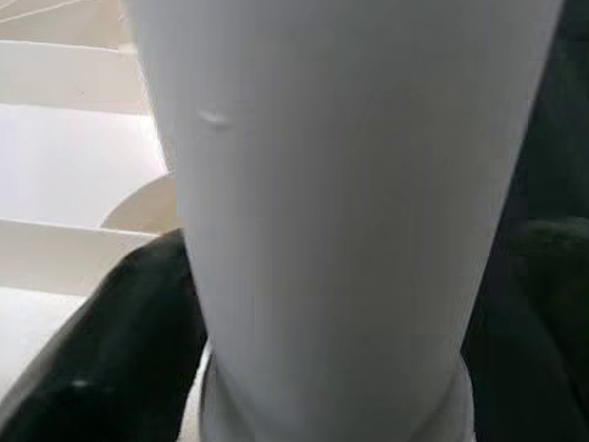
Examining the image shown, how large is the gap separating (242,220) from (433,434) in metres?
0.05

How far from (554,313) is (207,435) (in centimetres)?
6.1

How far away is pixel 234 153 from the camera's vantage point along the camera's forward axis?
0.173 feet

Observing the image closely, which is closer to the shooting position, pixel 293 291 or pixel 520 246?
pixel 293 291

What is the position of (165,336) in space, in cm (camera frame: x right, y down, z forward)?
(-1.7, 1.5, 6.7)

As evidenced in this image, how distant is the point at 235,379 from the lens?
0.242 ft

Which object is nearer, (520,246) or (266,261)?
(266,261)

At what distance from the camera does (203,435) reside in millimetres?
88

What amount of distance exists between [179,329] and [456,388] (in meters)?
0.05

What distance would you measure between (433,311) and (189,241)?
0.108 ft

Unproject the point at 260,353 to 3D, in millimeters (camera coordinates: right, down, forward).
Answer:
(-4, 17, 66)

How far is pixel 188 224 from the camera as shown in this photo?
64 mm

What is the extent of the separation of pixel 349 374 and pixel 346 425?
1.1 centimetres

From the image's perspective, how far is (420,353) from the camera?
0.07 metres

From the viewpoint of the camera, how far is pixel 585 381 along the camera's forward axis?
2.70 inches

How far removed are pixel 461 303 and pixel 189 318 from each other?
0.04 metres

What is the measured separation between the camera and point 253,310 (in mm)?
62

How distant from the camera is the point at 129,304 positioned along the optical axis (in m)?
0.07

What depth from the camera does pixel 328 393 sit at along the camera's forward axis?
0.07 metres

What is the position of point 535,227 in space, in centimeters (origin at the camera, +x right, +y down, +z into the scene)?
(4.5, 0.1, 8.9)
